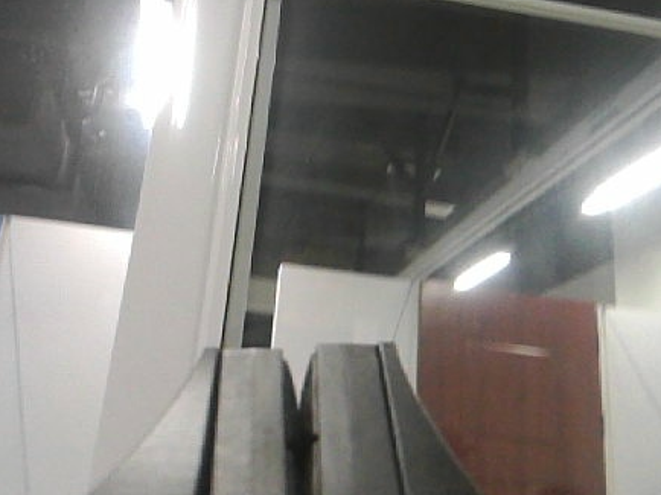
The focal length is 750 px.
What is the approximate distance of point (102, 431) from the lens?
0.491 metres

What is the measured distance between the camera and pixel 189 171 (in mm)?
561

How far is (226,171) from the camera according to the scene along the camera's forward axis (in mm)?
573

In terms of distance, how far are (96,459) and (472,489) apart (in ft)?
1.481

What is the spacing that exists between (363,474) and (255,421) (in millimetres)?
15

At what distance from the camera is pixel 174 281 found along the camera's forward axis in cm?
53.5

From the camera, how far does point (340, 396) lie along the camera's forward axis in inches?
3.81

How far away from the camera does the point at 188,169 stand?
56.1cm

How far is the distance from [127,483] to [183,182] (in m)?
0.490

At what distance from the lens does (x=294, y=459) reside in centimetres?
8.7

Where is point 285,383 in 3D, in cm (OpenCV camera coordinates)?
(-0.6, 1.8, 10.1)

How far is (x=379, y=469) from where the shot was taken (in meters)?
0.086

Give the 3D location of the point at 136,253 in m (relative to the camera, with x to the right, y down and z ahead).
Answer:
(-0.140, 0.004, 0.539)

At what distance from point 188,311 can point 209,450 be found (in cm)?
45.2

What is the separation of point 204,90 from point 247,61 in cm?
6.4

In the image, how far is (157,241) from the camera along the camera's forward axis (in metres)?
0.544

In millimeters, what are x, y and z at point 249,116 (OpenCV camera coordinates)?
(-67, -108, 618)
